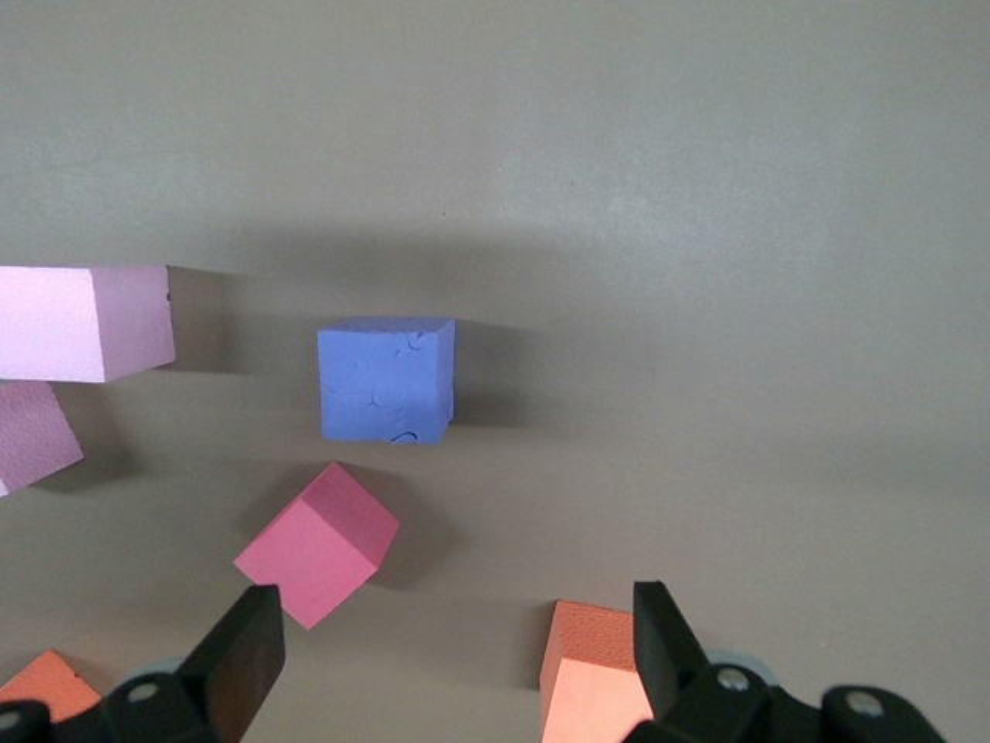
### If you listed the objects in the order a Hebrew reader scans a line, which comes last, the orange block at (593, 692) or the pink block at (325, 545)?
The pink block.

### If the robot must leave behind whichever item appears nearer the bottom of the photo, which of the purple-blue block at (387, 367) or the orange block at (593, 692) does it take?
The purple-blue block.

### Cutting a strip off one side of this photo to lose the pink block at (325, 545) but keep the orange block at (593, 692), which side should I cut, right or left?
Left.

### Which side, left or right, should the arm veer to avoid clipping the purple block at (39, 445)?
Right.

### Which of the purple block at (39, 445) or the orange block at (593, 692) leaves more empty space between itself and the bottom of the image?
The purple block.

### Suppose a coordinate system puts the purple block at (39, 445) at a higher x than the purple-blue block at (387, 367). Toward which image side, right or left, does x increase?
Left.

